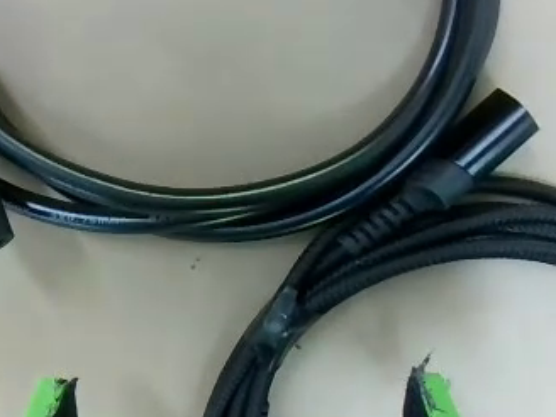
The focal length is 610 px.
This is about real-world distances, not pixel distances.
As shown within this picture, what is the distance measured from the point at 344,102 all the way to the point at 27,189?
0.282 ft

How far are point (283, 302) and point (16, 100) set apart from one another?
8.9 centimetres

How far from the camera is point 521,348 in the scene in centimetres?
17.0

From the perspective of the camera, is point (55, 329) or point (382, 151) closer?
point (382, 151)

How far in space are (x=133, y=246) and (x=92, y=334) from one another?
0.101 feet

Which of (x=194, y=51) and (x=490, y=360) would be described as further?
(x=490, y=360)

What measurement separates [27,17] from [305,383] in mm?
129

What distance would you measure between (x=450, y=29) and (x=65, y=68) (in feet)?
0.32

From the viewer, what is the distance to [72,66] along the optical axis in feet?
0.49

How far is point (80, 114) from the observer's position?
0.15m

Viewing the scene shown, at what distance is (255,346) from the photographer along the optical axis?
0.16m

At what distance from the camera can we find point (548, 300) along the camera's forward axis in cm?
16.6

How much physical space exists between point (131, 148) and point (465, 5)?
0.09m

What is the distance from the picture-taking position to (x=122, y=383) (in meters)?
0.17

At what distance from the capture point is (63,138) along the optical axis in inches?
6.12

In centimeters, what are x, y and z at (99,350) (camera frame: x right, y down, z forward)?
(-5.2, 4.2, 17.2)

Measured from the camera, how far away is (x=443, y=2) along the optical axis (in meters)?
0.14

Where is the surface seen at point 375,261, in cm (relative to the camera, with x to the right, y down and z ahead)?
(2.5, 1.3, 15.4)

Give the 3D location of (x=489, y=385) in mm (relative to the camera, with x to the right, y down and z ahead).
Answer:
(64, 53, 173)

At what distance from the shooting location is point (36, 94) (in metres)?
0.15
